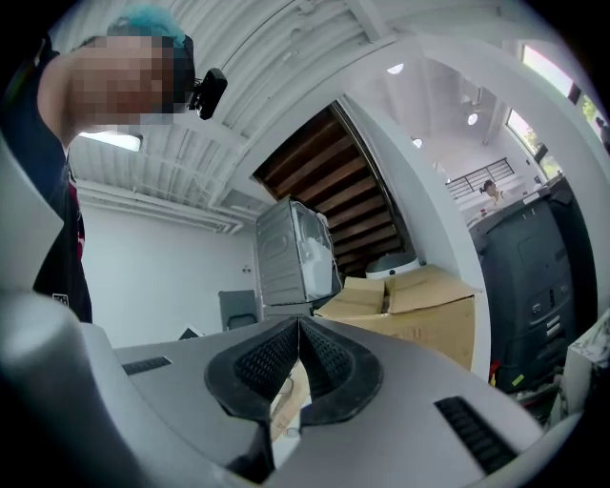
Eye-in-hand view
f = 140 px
Input: Pick the farther one: the point at (389, 252) or the point at (245, 262).
Output: The point at (245, 262)
Input: How far off is the point at (274, 127) from whoever took this picture?
Output: 3.7 feet
Input: Distance of the point at (203, 154) relative to the point at (274, 127)?
Output: 3.1 feet
Input: Which sits in front relative to the camera, the point at (235, 287) or the point at (203, 154)?
Output: The point at (203, 154)
Input: What's the 3D distance the point at (231, 243) to the point at (235, 287)?
Output: 2.7 feet
Input: distance from camera to the point at (401, 255)?
Output: 3.7 feet
